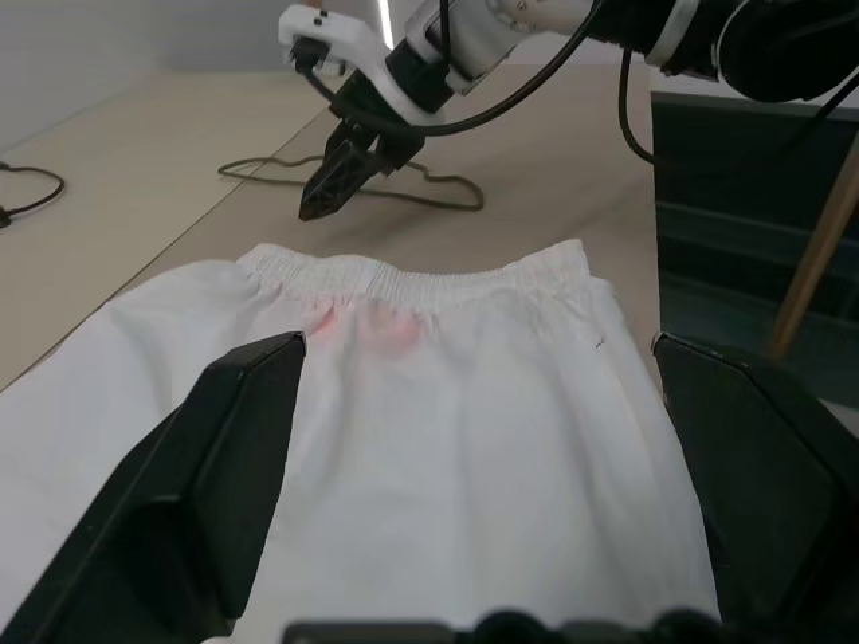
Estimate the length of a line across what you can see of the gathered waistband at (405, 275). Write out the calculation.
Actual size ≈ 21.2 cm
Edges: (258, 278), (588, 273)
Apparent size = √((588 − 258)² + (278 − 273)²) = 330 px
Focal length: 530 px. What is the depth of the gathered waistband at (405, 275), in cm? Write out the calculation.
Depth = focal length × actual size / apparent size = 530 × 21.2 / 330 = 34.0 cm
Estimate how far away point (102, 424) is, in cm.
27.8
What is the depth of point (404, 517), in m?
0.217
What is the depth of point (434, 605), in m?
0.191
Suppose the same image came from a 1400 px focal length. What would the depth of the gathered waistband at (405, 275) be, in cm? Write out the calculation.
Depth = focal length × actual size / apparent size = 1400 × 21.2 / 330 = 89.9 cm
